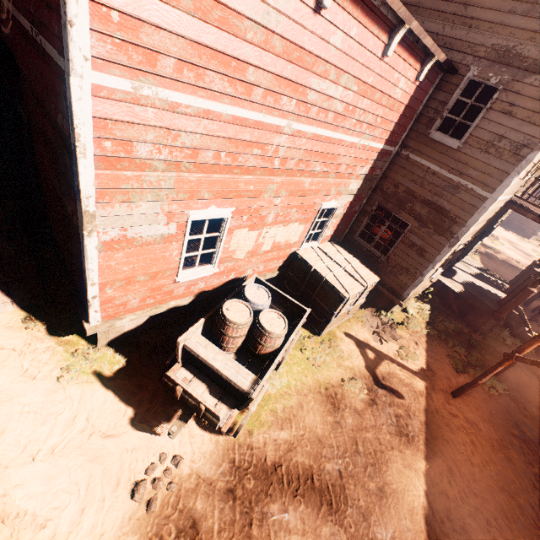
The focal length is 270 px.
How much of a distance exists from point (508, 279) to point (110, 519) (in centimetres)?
2381

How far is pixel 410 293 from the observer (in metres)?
9.11

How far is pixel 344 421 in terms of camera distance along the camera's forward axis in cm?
639

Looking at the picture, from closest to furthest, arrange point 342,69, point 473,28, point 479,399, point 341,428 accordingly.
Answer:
point 342,69
point 341,428
point 473,28
point 479,399

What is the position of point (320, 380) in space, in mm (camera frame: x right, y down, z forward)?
(1302, 2878, 7004)

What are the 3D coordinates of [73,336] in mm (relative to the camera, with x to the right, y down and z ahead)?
(-4172, 1409, 5742)

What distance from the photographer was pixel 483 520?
18.9 ft

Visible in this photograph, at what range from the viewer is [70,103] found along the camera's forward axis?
2.85 metres

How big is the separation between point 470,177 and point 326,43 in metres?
5.64

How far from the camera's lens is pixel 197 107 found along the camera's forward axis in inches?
144

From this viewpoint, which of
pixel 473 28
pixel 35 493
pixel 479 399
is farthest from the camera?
pixel 479 399

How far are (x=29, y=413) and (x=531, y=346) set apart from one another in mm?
10721

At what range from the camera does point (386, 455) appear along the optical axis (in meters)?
6.11

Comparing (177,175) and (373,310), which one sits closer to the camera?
(177,175)

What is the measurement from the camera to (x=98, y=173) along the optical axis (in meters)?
3.40

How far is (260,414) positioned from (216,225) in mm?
5905

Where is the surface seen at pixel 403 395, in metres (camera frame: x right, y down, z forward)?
(3.77, 3.53, 7.61)

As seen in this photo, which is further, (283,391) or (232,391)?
(283,391)

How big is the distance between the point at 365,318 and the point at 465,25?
27.9 ft

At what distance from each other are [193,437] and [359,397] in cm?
424

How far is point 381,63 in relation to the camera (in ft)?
17.5

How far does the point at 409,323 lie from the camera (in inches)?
402
